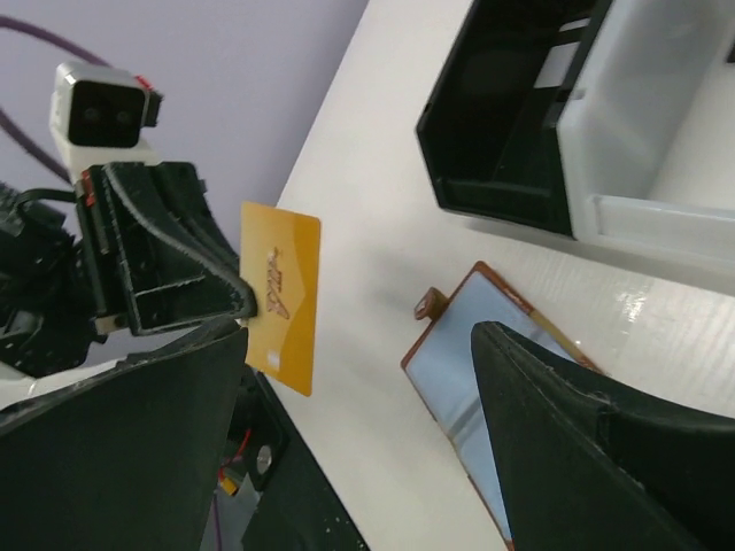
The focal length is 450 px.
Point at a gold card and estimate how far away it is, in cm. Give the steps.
Location: (279, 240)
Edge pixels: (277, 379), (281, 211)
Apparent size = sqrt((281 - 277)^2 + (379 - 211)^2) = 168 px
Actual size: about 8.2 cm
Depth = focal length * actual size / apparent size = 450 * 8.2 / 168 = 22.0 cm
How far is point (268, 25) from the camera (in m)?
0.709
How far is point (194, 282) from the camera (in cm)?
24.2
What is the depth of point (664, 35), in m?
0.227
